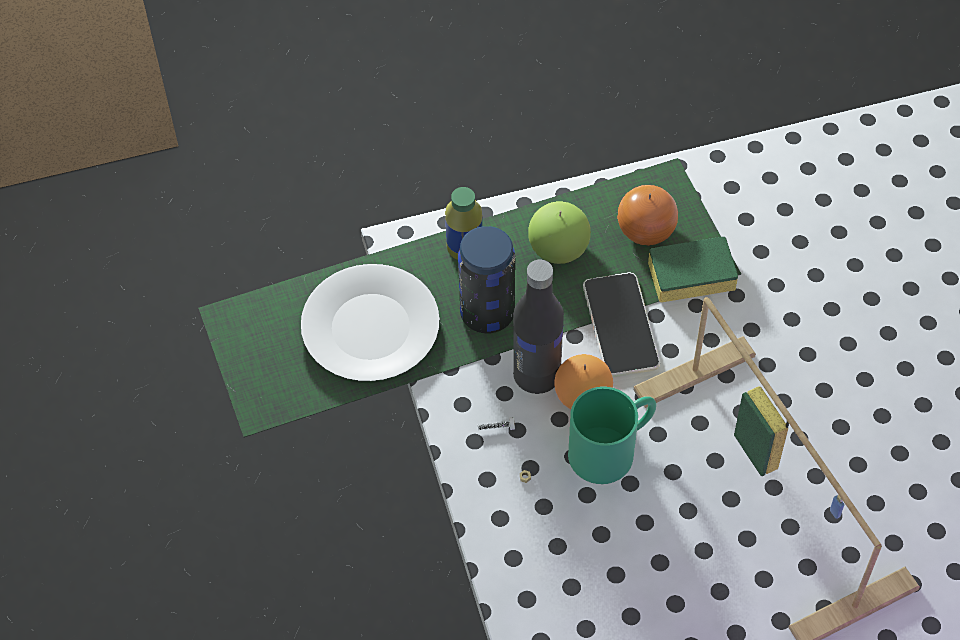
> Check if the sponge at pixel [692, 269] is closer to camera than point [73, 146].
Yes
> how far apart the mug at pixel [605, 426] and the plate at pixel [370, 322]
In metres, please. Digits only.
0.33
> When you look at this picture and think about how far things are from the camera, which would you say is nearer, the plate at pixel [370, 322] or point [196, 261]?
plate at pixel [370, 322]
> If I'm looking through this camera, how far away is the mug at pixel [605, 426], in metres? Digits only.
2.27
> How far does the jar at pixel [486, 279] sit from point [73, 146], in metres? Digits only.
1.48
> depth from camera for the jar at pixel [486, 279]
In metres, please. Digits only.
2.24
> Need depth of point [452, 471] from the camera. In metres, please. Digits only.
2.25
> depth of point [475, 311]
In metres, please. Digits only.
2.31
